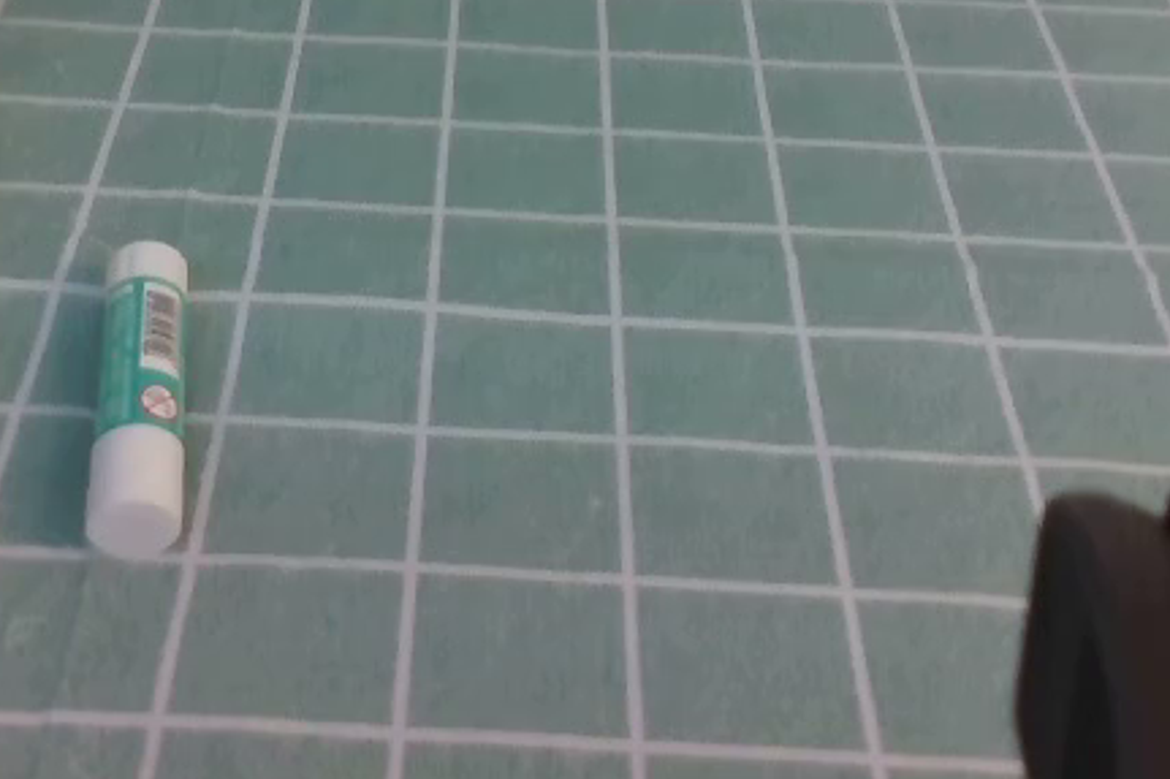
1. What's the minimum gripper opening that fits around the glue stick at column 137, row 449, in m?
0.019 metres
